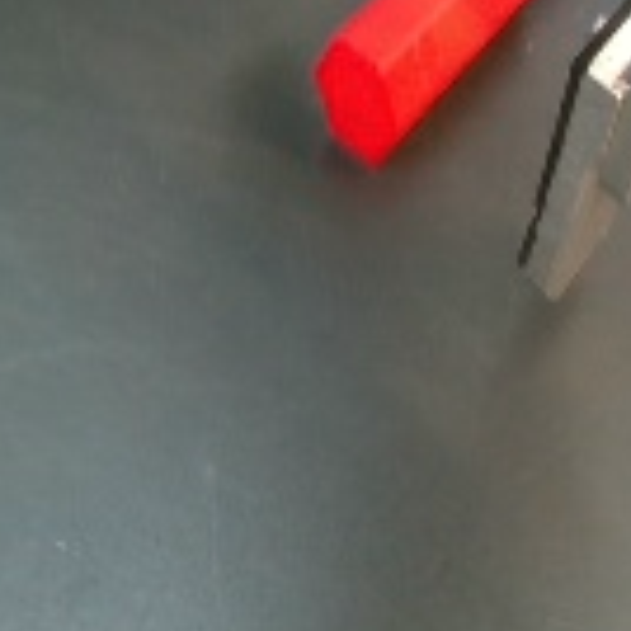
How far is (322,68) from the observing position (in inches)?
5.86

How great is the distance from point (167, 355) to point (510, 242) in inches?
2.68

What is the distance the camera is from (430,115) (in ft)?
0.528

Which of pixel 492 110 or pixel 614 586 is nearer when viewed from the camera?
pixel 614 586

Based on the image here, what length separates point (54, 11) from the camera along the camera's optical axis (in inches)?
6.98

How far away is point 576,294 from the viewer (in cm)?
14.0

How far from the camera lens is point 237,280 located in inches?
5.57

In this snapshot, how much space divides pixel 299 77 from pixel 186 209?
38mm

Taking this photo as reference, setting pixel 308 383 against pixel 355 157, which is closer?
pixel 308 383

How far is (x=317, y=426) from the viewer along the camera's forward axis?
128mm

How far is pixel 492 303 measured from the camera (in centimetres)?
13.9

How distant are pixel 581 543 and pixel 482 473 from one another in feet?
0.057

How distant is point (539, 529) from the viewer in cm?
11.9

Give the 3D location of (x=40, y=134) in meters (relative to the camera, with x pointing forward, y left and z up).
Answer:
(0.159, 0.059, 0.030)

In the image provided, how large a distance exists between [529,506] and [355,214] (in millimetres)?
55

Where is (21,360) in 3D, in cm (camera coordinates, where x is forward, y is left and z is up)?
(13.4, 5.2, -0.6)

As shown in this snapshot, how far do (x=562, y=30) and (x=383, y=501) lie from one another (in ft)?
0.340

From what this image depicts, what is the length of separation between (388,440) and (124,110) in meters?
0.082

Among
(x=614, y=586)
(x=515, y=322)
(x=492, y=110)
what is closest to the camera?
(x=614, y=586)

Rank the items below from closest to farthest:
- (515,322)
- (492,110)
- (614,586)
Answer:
(614,586)
(515,322)
(492,110)

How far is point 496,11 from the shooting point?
0.158 m

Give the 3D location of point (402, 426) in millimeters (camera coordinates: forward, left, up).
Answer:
(128, -15, -14)
